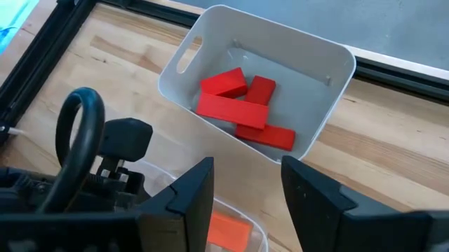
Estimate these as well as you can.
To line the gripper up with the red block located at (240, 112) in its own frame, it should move 0.2 in to the right and 1.1 in down.
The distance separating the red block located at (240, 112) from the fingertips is 7.3 in.
